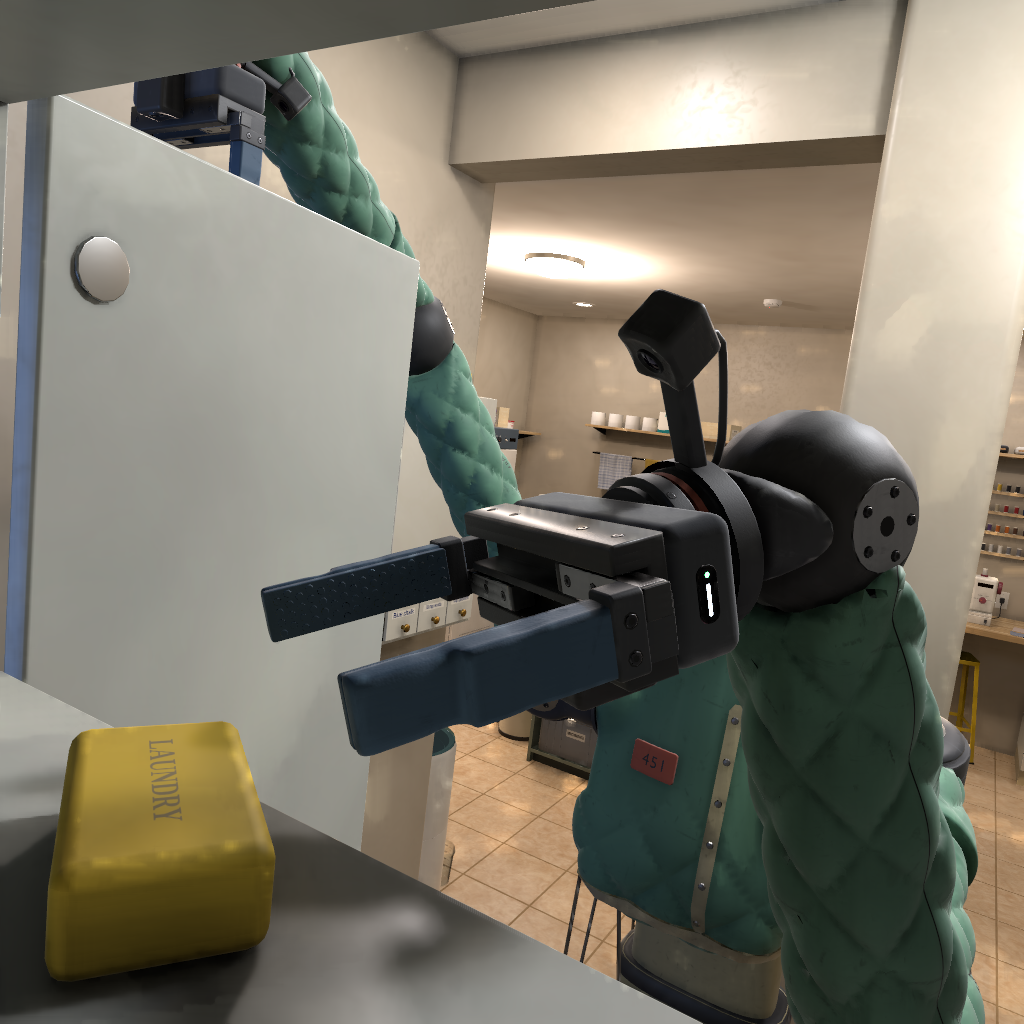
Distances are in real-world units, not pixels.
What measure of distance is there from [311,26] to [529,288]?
5527mm

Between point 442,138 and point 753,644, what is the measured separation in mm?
1982

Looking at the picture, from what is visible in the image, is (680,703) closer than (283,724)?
No

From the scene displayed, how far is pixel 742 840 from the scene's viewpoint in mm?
1008

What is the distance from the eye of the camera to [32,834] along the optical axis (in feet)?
0.813

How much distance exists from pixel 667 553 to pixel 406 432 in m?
1.700

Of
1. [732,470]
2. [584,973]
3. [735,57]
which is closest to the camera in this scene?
[584,973]

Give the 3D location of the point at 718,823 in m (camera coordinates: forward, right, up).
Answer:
(1.016, 0.263, -0.397)

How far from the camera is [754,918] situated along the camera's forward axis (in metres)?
1.001

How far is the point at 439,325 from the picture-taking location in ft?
3.444

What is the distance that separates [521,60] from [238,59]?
190.2cm

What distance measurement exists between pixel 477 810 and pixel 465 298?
252.3cm

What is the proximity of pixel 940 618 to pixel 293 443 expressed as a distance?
4.319ft

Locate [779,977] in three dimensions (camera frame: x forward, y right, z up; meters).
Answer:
(1.267, 0.425, -0.740)

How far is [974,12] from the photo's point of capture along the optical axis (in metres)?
1.401

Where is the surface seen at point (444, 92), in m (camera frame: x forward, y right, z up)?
(2.003, -0.170, 1.054)

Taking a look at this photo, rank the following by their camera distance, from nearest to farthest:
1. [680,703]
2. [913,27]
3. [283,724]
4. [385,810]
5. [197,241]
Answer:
1. [197,241]
2. [283,724]
3. [680,703]
4. [913,27]
5. [385,810]

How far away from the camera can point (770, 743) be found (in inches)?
13.91

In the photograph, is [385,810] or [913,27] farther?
[385,810]

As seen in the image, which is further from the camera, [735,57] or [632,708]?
[735,57]

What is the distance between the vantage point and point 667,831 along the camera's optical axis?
3.420 ft

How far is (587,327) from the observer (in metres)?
6.787

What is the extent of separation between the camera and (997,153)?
1.393 m
